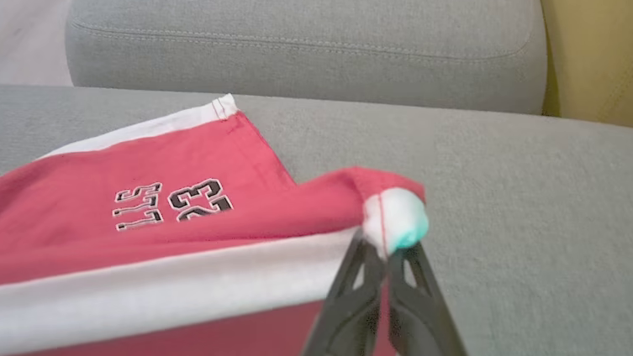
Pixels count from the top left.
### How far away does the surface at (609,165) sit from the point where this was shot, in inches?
10.9

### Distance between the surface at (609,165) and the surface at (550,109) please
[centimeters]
23.6

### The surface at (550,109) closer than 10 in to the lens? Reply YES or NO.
NO

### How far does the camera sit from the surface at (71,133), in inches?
12.9

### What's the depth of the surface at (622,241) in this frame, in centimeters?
23.1

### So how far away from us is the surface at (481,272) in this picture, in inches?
8.8

